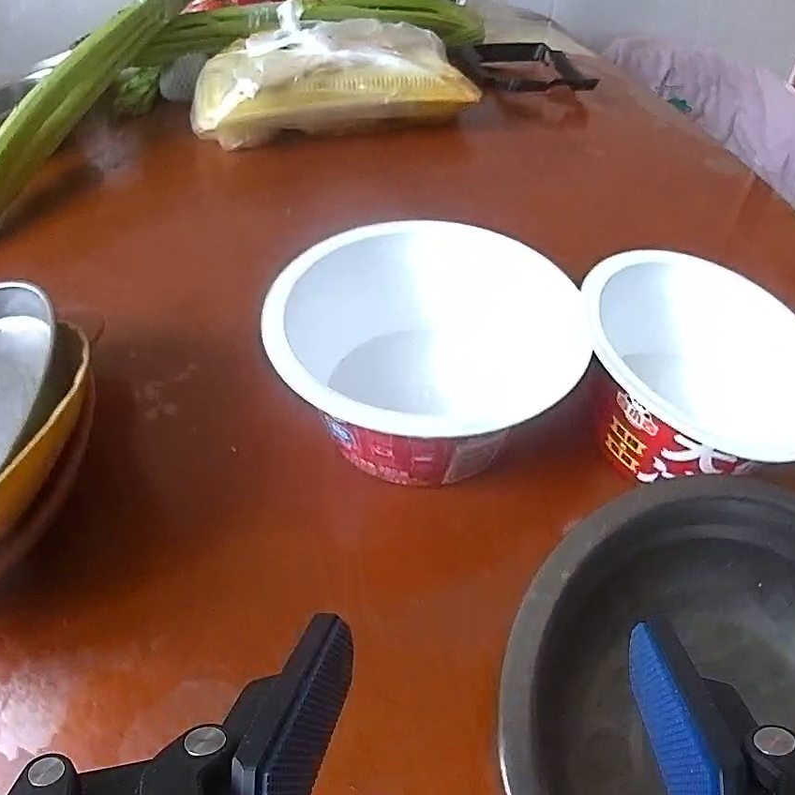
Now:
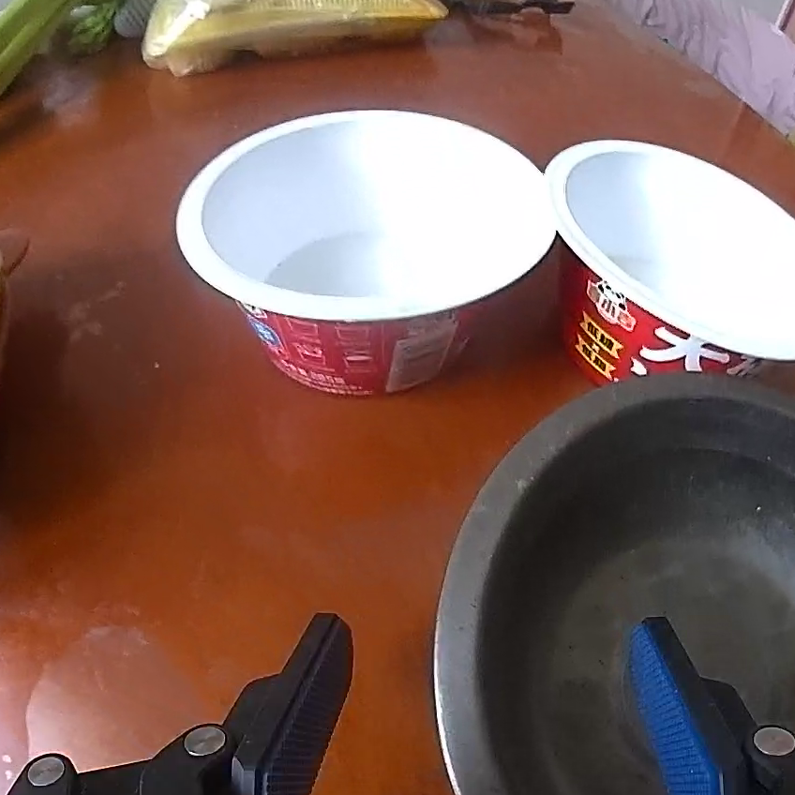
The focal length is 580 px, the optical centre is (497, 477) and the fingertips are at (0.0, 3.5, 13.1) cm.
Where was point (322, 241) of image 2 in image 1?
[380, 339]
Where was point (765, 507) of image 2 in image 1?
[765, 583]
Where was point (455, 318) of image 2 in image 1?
[506, 431]
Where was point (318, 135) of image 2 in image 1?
[376, 245]
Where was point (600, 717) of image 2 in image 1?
[621, 762]
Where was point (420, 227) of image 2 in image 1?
[468, 331]
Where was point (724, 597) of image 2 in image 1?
[729, 660]
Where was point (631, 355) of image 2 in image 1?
[653, 455]
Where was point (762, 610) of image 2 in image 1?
[762, 670]
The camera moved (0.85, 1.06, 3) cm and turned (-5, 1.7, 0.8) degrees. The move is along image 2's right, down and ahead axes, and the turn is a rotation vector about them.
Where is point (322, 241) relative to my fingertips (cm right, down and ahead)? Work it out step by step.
Same point in image 1: (380, 339)
Lens distortion: too large to triangulate
Depth ~ 19.4 cm
Right of the camera ~ -6.4 cm
Down from the camera ~ -8.7 cm
From the fingertips = (right, down, depth) - fingertips = (-6.4, -8.7, 19.4) - (0.0, 3.5, 13.1) = (-6.4, -12.2, 6.3) cm
Is that point where the fingertips would close? no
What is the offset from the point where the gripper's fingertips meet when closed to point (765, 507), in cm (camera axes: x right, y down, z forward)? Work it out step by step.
Same point in image 1: (765, 583)
Lens distortion: too large to triangulate
Depth ~ 14.9 cm
Right of the camera ~ 7.5 cm
Down from the camera ~ 0.8 cm
From the fingertips = (right, down, depth) - fingertips = (7.5, 0.8, 14.9) - (0.0, 3.5, 13.1) = (7.5, -2.7, 1.8) cm
Is that point where the fingertips would close? no
